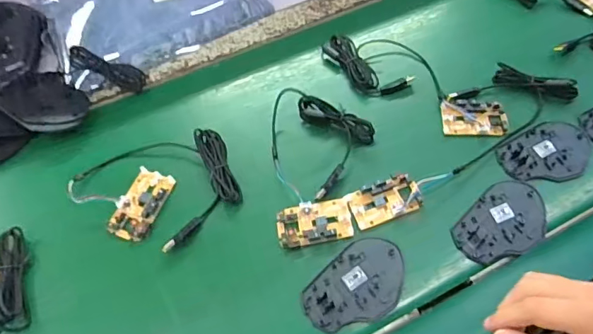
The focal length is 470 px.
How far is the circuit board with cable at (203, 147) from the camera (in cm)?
52.7
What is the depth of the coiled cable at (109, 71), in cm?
61.2
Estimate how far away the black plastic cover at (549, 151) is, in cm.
53.4
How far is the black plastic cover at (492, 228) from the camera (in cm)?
49.3
